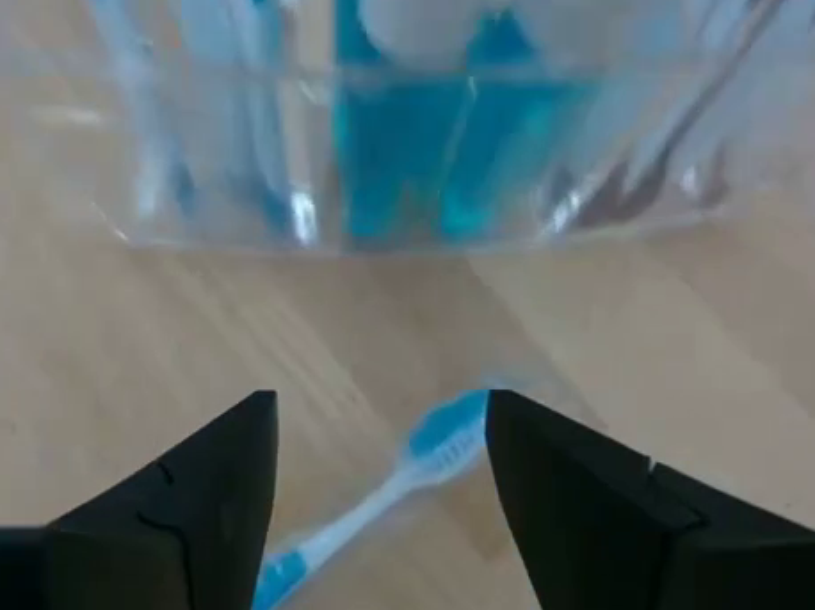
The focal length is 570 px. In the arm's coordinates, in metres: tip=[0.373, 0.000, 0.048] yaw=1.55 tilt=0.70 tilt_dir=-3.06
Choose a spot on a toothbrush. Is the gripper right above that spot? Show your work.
Toothbrush: at (440, 454)
Spot straight below the gripper: (380, 439)
Offset right in the image ≈ 0.015 m
Offset up in the image ≈ -0.005 m
Image right, in the arm's axes = (cos(yaw), sin(yaw)) = (cos(1.55), sin(1.55)) = (0.021, 1.000)
Image up, in the arm's axes = (-sin(yaw), cos(yaw)) = (-1.000, 0.021)
Move = offset right * image right + offset up * image up = 0.015 * (0.021, 1.000) + (-0.005) * (-1.000, 0.021) = (0.005, 0.015) m
Goal = tip + move = (0.373, 0.000) + (0.005, 0.015) = (0.378, 0.015) m
Length of the move = sqrt(0.005^2 + 0.015^2) = 0.016 m
Lined up (within 0.02 m)? 0.016 < 0.02, so yes
